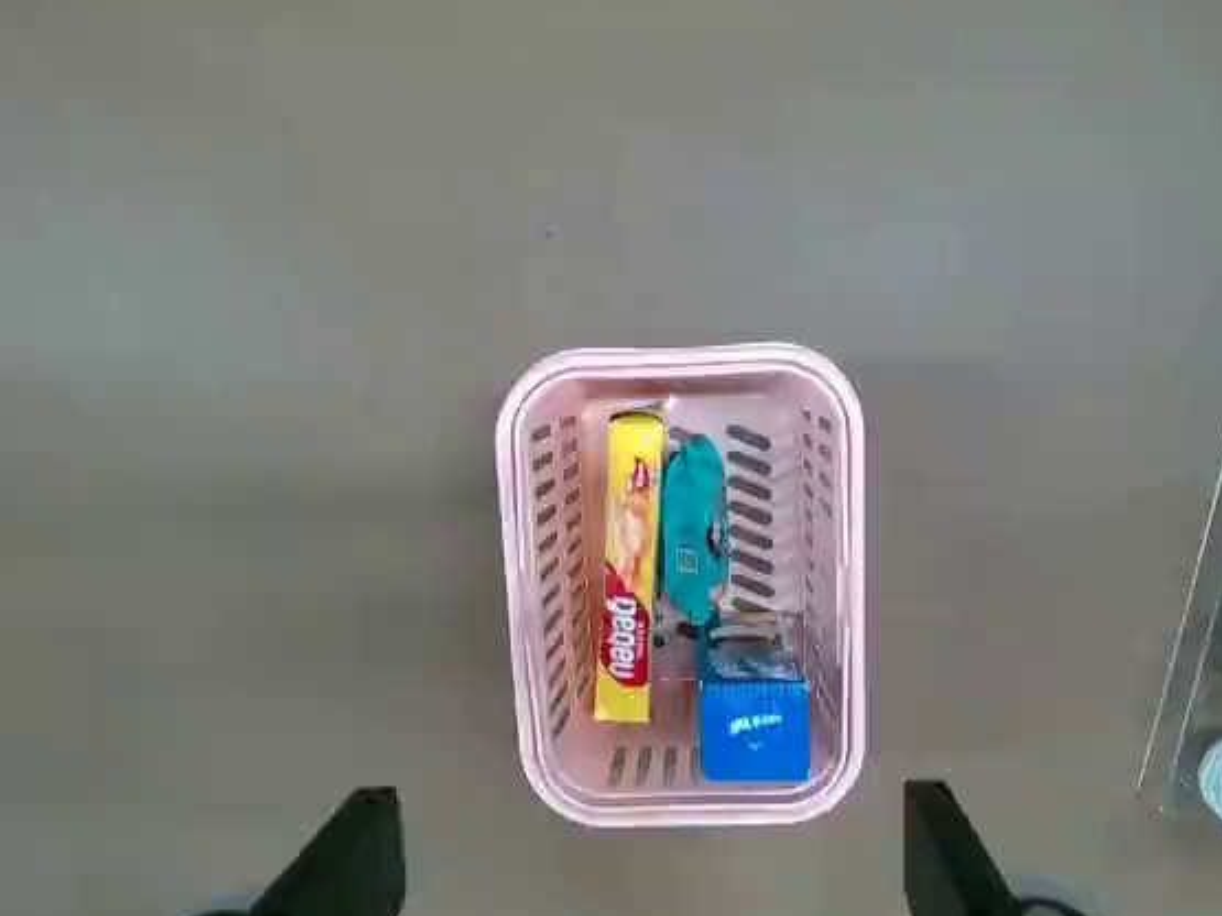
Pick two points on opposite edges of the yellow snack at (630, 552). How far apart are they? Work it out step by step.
True size ≈ 19.8 cm
Endpoints: (622, 721), (637, 413)
Size in the image = √((637 - 622)² + (721 - 413)²) = 308 px
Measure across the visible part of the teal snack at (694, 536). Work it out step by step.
True size ≈ 12.7 cm
Endpoints: (694, 437), (694, 624)
Size in the image = 624 - 437 = 187 px
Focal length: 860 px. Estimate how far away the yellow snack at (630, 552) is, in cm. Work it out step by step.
Depth = focal length · true size / size in the image = 860 · 19.8 / 308 = 55.3 cm
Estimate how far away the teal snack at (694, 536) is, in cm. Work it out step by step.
Depth = focal length · true size / size in the image = 860 · 12.7 / 187 = 58.4 cm
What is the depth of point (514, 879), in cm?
67.0
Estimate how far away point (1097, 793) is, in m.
0.648
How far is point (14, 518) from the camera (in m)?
0.627
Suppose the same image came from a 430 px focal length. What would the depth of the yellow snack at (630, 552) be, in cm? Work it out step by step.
Depth = focal length · true size / size in the image = 430 · 19.8 / 308 = 27.6 cm
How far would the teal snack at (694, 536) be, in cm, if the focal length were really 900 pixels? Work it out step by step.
Depth = focal length · true size / size in the image = 900 · 12.7 / 187 = 61.1 cm
